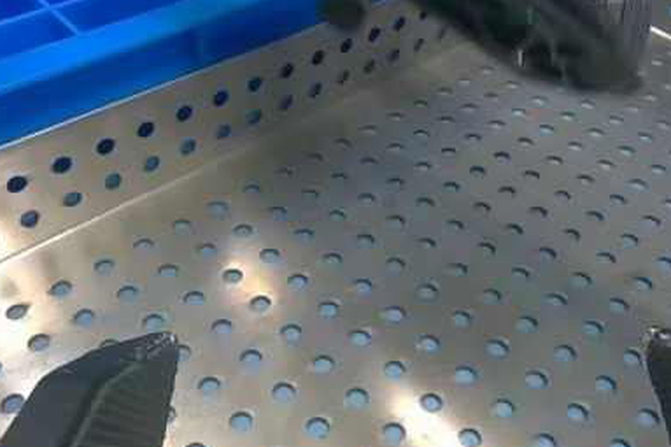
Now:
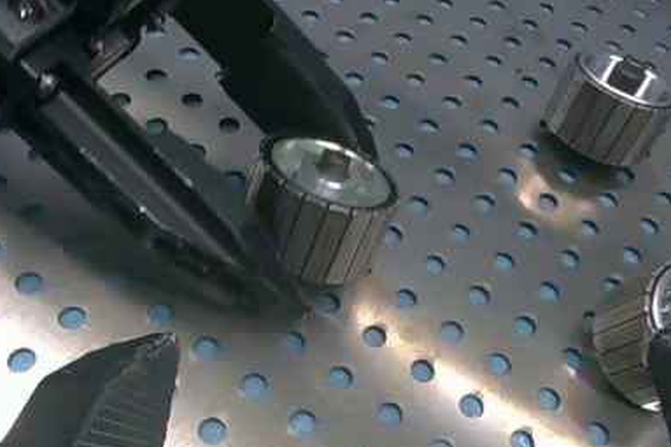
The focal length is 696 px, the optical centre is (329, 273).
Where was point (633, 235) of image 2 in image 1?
out of view
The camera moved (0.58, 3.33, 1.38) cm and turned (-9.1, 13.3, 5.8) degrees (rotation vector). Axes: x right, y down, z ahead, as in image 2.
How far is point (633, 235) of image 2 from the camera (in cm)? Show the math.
In image 1: out of view, so can't triangulate
Depth by eye ≈ 26.1 cm
